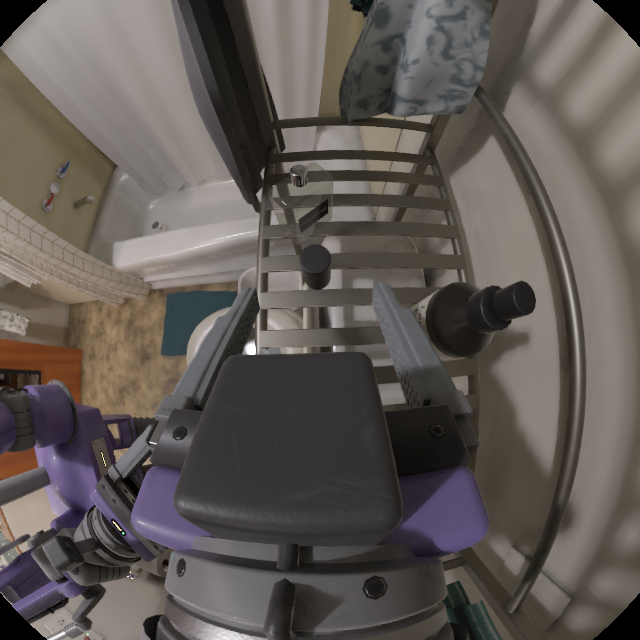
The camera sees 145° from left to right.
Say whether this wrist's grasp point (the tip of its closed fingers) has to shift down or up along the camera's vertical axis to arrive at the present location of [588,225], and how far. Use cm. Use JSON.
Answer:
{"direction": "up", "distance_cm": 5.5}

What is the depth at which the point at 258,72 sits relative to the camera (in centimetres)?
17.0

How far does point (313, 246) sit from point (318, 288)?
5.1 centimetres

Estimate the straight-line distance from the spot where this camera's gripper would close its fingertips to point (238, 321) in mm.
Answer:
59

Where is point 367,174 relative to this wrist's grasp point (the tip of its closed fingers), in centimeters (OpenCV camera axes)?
(6.3, -16.5, 10.9)

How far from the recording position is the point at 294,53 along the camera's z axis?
0.558 m

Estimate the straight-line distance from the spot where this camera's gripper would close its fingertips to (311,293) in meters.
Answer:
0.087

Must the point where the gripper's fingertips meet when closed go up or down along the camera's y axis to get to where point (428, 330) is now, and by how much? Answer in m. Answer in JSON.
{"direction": "down", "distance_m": 0.023}

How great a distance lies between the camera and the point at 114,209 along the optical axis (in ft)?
3.418

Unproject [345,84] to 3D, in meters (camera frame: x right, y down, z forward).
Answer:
(0.032, -0.294, 0.218)

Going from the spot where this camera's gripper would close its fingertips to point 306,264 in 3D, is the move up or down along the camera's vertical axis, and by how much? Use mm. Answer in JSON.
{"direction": "up", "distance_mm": 30}

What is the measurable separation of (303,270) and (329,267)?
2.2 cm

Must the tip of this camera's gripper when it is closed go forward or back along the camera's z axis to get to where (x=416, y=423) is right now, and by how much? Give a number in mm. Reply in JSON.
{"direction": "back", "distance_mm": 110}

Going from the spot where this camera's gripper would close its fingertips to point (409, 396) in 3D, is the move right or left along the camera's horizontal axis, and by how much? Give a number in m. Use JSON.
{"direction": "right", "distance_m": 0.038}

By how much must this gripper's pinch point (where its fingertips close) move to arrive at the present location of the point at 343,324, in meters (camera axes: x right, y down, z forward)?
(0.041, 0.023, 0.238)

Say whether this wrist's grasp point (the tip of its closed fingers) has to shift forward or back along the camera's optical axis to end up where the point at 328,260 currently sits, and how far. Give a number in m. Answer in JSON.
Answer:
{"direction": "forward", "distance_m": 0.039}

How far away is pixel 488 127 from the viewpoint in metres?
0.191

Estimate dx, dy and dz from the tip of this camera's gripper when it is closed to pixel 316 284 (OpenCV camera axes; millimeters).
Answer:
(0, -17, 68)

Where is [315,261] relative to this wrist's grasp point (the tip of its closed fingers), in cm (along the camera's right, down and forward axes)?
(0.0, -3.2, 3.9)
